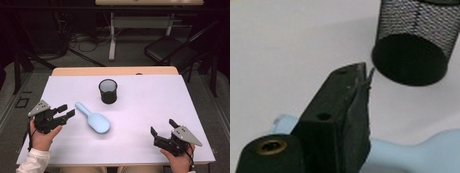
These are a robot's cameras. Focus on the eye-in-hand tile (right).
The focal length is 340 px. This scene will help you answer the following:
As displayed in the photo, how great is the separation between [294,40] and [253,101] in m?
0.094

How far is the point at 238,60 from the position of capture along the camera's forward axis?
0.343 metres

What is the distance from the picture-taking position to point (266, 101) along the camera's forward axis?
0.306 metres

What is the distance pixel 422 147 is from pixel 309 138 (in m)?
0.167

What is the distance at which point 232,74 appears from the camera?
328mm

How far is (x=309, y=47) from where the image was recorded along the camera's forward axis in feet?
1.201

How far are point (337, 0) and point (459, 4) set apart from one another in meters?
0.208

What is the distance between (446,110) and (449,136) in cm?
7.8

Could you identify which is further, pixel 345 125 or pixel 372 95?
pixel 372 95

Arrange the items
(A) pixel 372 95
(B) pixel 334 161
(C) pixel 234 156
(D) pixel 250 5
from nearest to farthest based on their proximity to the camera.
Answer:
(B) pixel 334 161
(C) pixel 234 156
(A) pixel 372 95
(D) pixel 250 5

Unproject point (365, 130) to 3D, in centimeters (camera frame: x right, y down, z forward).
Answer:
(0.6, 1.3, 10.1)

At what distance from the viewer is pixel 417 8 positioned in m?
0.273

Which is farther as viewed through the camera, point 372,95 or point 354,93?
point 372,95

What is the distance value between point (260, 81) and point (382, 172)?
0.461 feet

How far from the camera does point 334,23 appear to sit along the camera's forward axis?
15.85 inches

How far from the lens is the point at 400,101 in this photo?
12.40 inches

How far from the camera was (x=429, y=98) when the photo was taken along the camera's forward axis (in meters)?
0.321

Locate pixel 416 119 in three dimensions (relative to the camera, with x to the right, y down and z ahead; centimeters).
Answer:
(6.4, 3.0, 29.9)

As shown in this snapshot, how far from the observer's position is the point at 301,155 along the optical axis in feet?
0.248

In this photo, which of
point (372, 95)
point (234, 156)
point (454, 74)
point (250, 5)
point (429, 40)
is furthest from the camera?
point (250, 5)

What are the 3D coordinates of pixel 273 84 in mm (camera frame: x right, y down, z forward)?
(-61, -2, 322)

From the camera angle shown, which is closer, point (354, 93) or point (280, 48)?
point (354, 93)

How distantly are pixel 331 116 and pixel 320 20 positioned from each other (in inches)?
13.25
